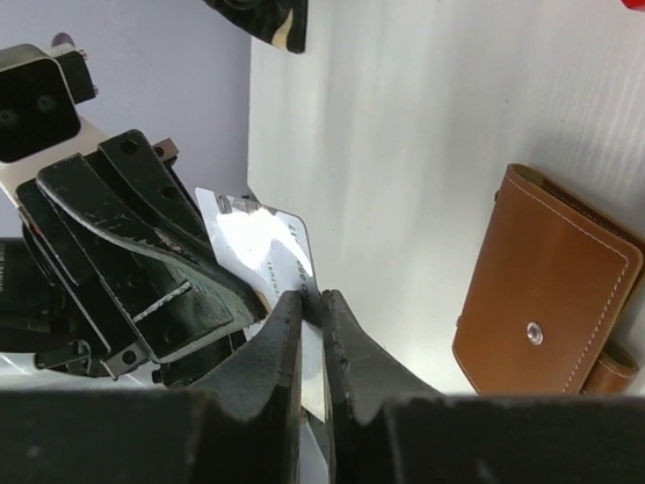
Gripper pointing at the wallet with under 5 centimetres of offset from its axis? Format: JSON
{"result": false}
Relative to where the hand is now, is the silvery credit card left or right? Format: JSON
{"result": "left"}
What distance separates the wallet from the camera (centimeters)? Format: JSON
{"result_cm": 18.5}
